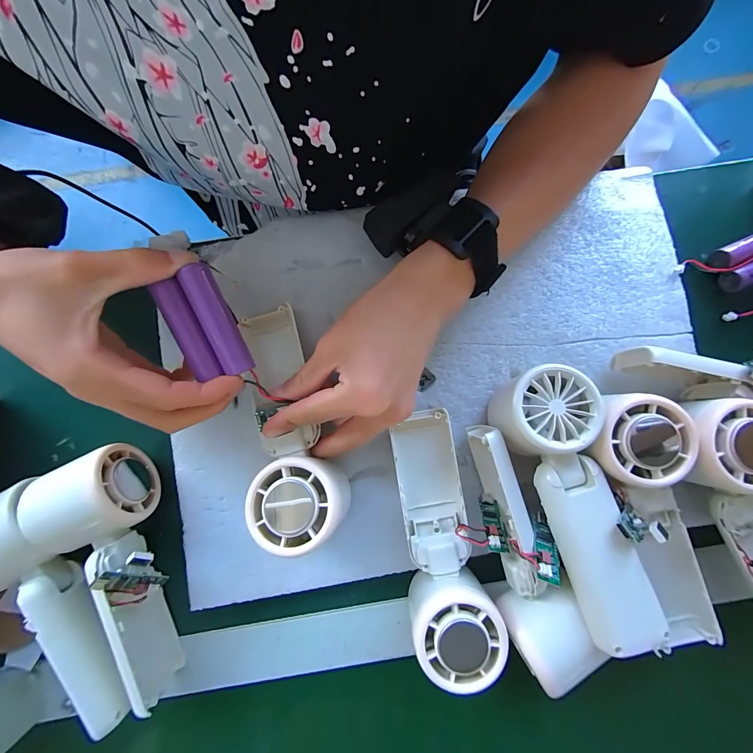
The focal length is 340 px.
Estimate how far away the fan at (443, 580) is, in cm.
23.7
